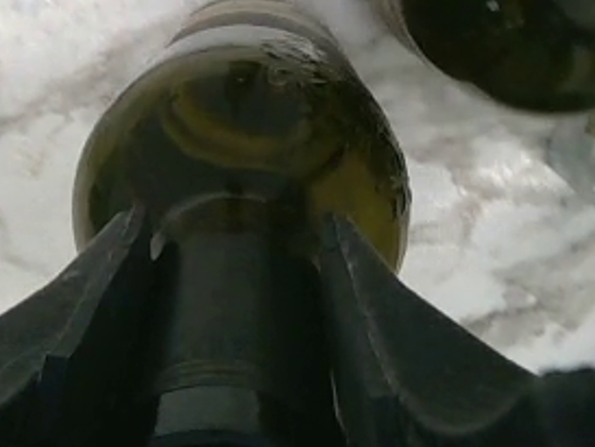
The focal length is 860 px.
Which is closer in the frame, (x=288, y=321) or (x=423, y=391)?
(x=423, y=391)

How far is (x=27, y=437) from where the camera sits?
0.073m

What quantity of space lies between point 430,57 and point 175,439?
12.6 cm

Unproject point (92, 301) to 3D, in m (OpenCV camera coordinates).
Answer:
(-0.025, 0.009, 0.104)

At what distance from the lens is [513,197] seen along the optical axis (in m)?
0.387

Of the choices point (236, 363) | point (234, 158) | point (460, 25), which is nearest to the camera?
point (236, 363)

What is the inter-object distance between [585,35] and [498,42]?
2.1 cm

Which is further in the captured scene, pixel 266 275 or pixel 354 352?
pixel 266 275

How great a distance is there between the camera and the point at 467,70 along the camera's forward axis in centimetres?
18.8

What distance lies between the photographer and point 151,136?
6.42 inches

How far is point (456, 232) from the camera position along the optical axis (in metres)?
0.392

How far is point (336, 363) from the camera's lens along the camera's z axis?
11.3 cm

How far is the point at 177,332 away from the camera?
112mm

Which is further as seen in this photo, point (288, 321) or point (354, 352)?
point (288, 321)

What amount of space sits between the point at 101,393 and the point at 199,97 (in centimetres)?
7.5

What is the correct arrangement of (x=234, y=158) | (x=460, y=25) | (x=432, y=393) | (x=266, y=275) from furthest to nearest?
1. (x=460, y=25)
2. (x=234, y=158)
3. (x=266, y=275)
4. (x=432, y=393)

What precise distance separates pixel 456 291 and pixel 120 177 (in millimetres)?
260

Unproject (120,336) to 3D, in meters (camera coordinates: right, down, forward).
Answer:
(-0.023, 0.015, 0.113)

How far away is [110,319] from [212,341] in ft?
0.042

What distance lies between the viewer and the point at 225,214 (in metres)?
0.150

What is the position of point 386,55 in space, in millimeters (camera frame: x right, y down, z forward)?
(39, -74, 372)

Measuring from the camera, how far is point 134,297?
0.403 ft

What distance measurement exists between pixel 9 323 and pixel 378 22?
297 millimetres
